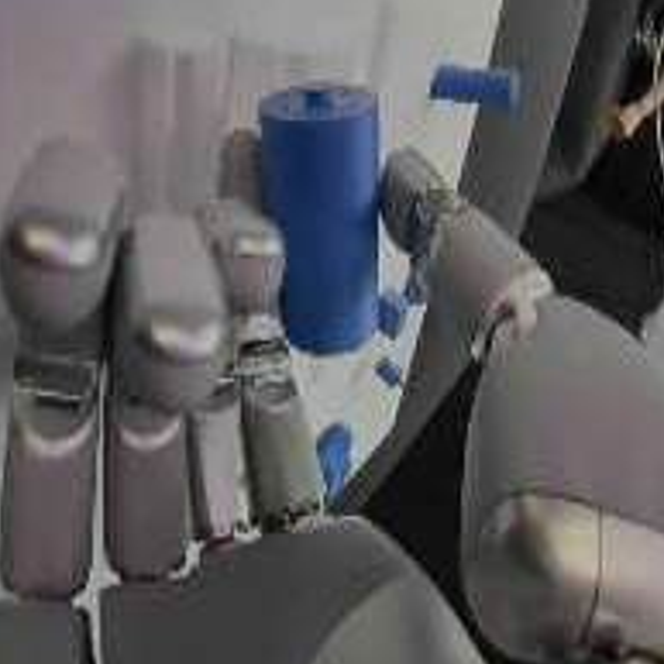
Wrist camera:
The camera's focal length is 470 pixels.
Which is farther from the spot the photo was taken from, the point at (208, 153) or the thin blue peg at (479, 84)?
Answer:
The thin blue peg at (479, 84)
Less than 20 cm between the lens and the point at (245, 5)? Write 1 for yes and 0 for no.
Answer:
1
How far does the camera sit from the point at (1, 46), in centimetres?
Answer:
8 cm
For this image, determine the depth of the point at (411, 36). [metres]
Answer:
0.20 m
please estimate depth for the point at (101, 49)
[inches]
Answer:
4 in
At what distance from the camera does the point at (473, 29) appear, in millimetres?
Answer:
256 mm
